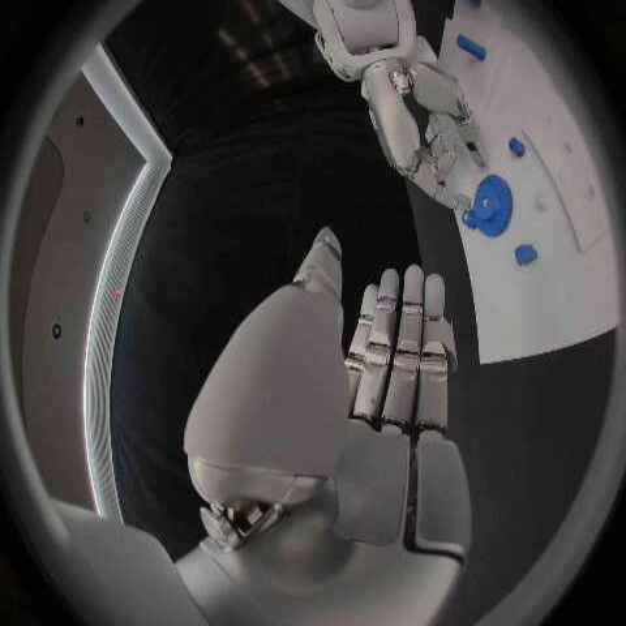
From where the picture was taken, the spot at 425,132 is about 259 millimeters away.
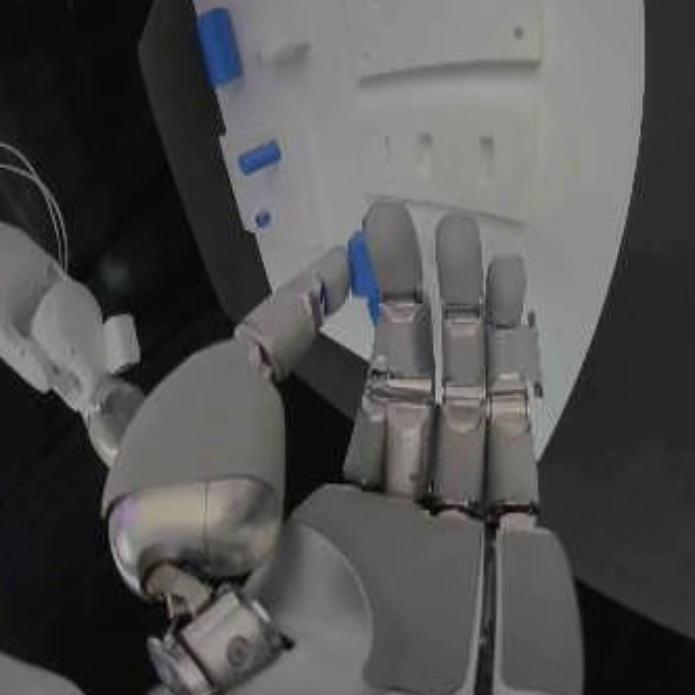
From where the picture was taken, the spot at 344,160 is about 189 millimeters away.
